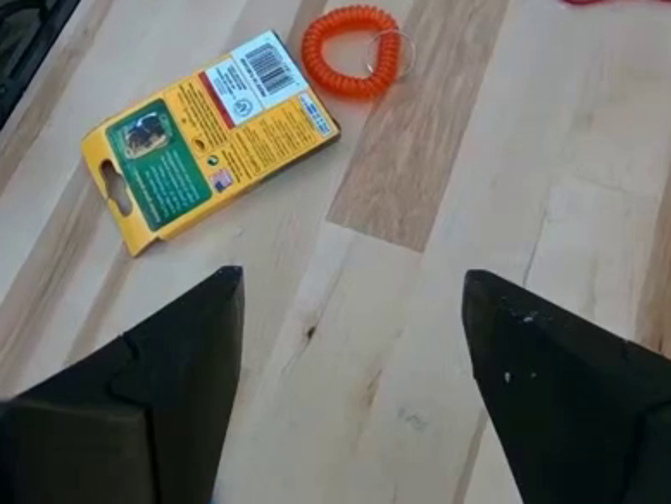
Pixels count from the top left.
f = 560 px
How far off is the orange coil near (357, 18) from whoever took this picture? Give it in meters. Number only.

0.289

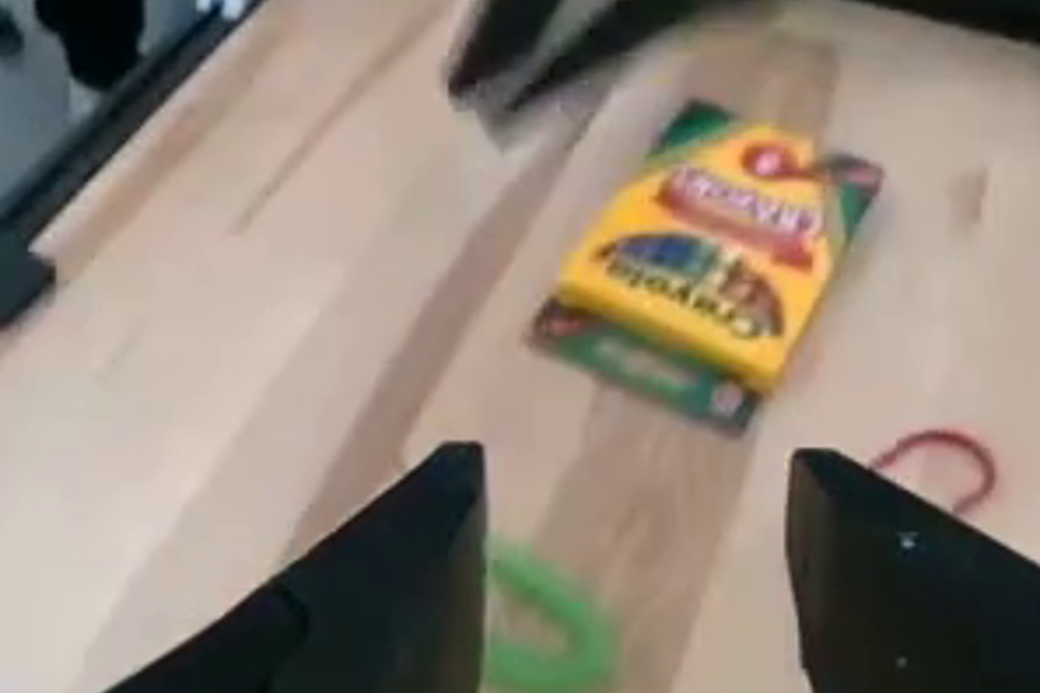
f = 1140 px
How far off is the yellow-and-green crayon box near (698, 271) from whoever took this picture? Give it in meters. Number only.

0.342

